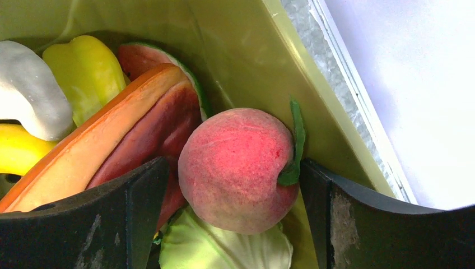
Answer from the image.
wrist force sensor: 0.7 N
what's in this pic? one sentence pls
A dark gripper is around a red and yellow peach with a green leaf, in an olive-yellow bin with other fruit and vegetables.

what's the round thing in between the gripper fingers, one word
Peach

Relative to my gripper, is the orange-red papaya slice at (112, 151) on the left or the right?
left

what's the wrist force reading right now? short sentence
The wrist force sensor reads 0.7 N.

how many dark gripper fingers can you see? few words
Two fingers

